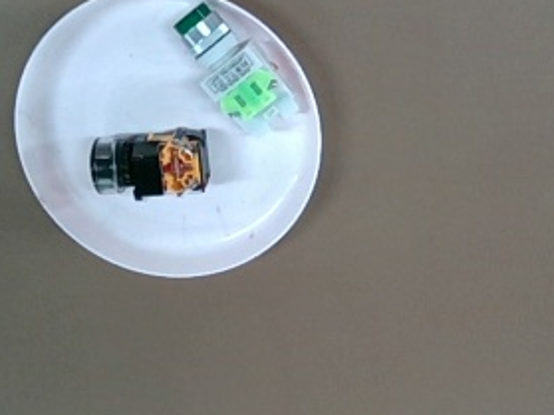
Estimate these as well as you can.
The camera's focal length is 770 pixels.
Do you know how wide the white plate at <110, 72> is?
0.186 m

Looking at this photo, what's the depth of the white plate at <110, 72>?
0.471 m

